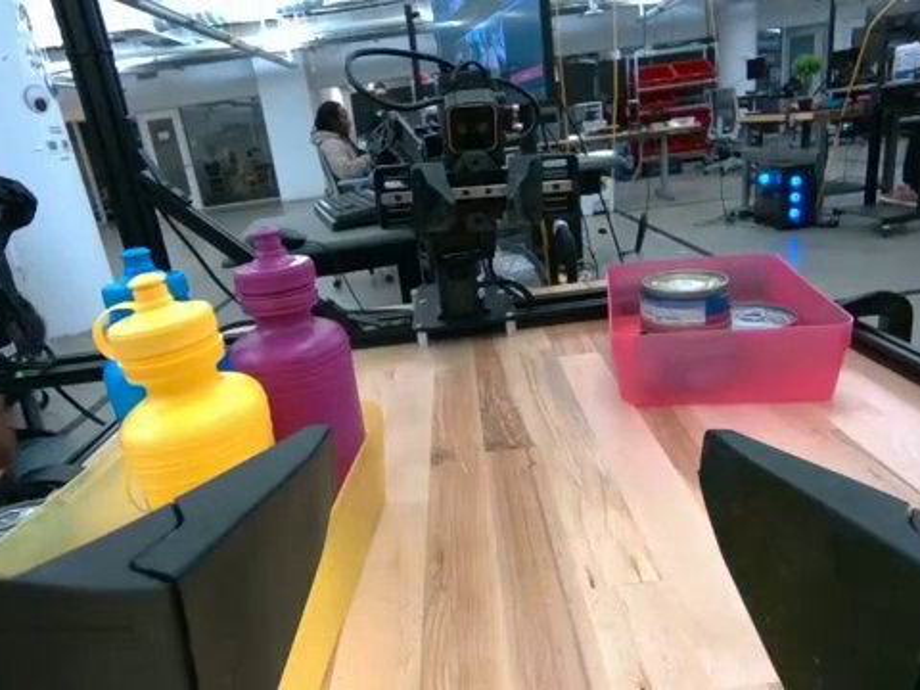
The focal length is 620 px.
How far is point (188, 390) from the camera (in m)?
0.284
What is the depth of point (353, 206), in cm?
136.8
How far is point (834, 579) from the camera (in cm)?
7.4
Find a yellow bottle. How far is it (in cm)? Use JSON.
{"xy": [198, 428], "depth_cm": 27.7}
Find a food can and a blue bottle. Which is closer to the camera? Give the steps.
Food can: at (683, 296), depth ≈ 56.2 cm
Blue bottle: at (112, 290), depth ≈ 37.2 cm
Comparison: 37.2 < 56.2
Closer to the camera: blue bottle
